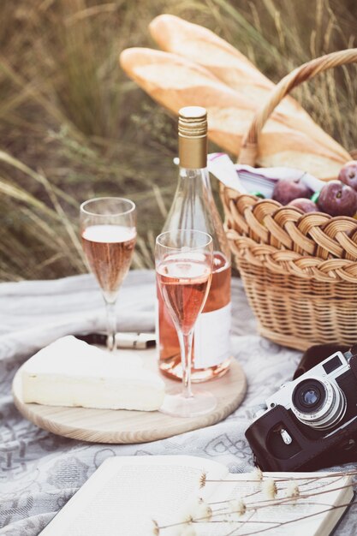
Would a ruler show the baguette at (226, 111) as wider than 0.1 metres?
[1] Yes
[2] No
2
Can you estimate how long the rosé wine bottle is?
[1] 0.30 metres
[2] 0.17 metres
1
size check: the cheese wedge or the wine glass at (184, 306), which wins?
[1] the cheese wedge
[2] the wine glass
2
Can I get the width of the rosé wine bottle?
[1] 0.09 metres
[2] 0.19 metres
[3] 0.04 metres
1
